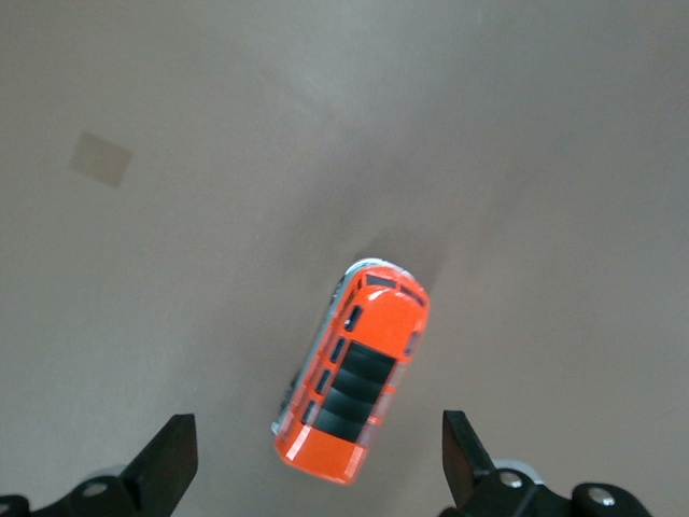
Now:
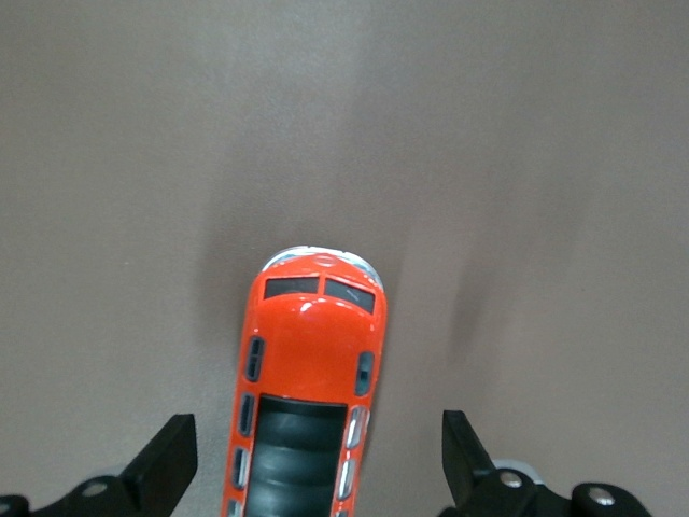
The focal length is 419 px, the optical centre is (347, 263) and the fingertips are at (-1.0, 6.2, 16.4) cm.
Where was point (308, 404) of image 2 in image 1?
[376, 353]
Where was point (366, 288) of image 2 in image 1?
[421, 295]
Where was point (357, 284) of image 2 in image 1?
[417, 292]
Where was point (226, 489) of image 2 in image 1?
[309, 392]
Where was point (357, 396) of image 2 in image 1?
[405, 356]
